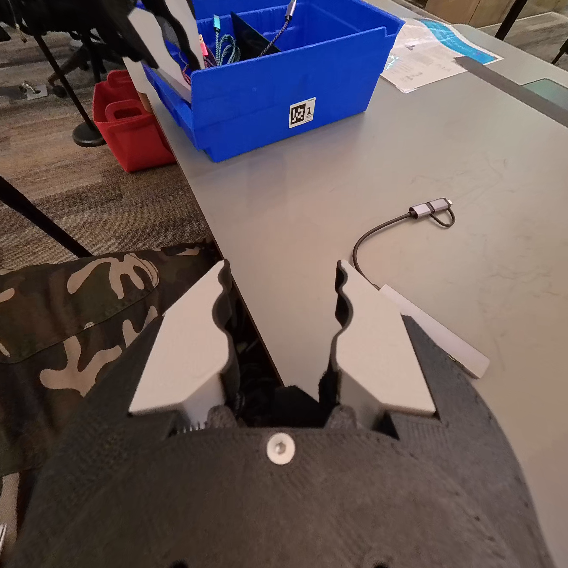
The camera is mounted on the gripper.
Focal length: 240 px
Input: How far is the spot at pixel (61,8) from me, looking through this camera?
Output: 1264 mm
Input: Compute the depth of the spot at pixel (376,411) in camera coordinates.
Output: 63 mm
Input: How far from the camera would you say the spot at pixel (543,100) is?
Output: 416 mm
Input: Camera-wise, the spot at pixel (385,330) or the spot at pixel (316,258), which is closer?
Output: The spot at pixel (385,330)
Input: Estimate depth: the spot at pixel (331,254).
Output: 256 mm
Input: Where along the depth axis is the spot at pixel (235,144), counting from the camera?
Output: 311 mm
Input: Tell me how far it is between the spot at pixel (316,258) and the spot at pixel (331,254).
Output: 17 mm
